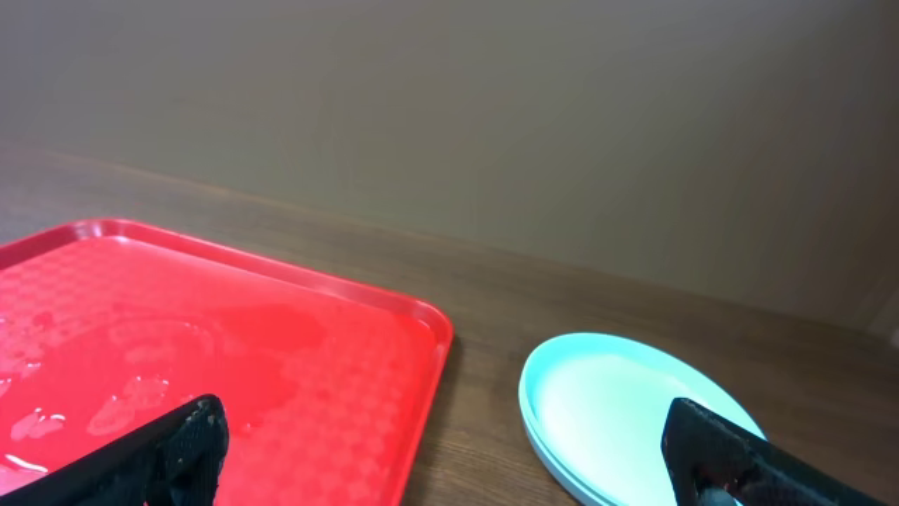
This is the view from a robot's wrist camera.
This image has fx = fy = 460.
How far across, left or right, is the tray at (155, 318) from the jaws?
Left: 244 mm.
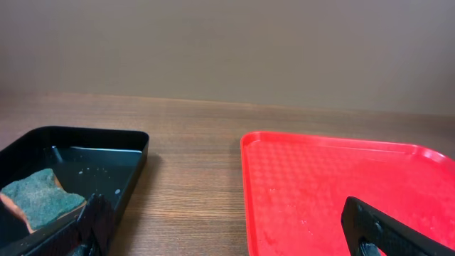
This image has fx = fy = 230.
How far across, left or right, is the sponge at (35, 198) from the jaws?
Left: 216 mm.
